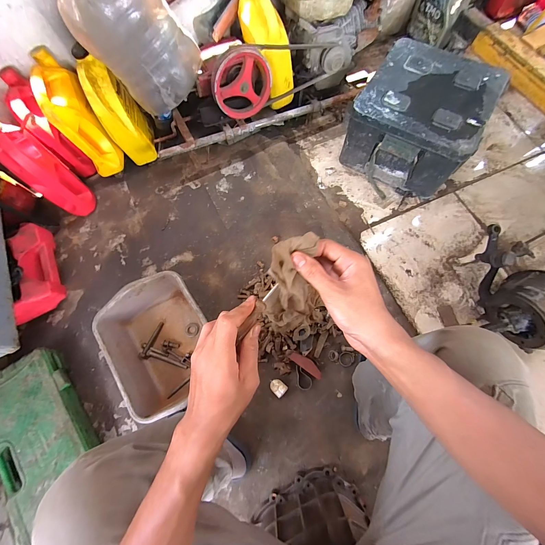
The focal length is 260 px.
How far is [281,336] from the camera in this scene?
28.82 inches

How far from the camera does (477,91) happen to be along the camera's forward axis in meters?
0.779

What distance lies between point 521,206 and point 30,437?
1.603 m

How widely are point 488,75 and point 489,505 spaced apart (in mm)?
1081

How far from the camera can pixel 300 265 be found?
10.37 inches

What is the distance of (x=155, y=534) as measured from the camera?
0.750 feet

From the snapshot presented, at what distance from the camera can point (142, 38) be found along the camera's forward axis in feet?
2.088

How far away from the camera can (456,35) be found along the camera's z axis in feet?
3.335

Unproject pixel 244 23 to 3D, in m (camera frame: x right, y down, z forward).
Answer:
(-0.081, -0.735, 0.764)

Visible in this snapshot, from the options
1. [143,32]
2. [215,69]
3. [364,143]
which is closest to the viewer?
[143,32]

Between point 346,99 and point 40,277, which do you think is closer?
point 40,277

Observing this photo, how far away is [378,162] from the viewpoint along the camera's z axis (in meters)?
0.910

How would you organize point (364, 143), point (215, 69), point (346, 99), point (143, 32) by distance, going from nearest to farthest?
point (143, 32), point (215, 69), point (364, 143), point (346, 99)

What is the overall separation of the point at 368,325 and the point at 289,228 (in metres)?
0.669

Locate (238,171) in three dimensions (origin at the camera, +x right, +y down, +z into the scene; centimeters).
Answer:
(-12.8, -38.2, 98.0)

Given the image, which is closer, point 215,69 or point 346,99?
point 215,69

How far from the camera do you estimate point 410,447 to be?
0.343m

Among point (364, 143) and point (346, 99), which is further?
point (346, 99)

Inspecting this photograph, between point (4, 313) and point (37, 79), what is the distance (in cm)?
62.2

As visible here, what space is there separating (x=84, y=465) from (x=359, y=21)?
1.264 metres

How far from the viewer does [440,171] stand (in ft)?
2.568

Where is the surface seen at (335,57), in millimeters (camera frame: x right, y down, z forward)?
(202, -692, 832)

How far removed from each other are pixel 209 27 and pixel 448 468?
1.165m
